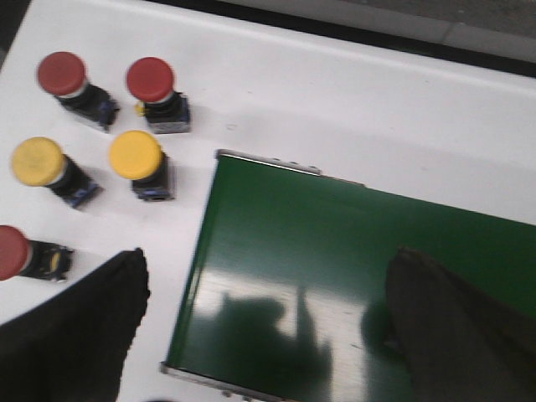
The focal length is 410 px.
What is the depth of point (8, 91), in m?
0.395
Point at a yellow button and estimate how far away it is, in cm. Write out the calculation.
Pixel: (135, 155)
Opposite edges: (109, 155), (162, 155)
Span in the image = 162 - 109 = 53 px
Physical span: about 3.8 cm
Depth = focal length * physical span / span in the image = 410 * 3.8 / 53 = 29.4 cm
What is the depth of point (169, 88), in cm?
31.6
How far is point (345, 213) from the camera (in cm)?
29.3
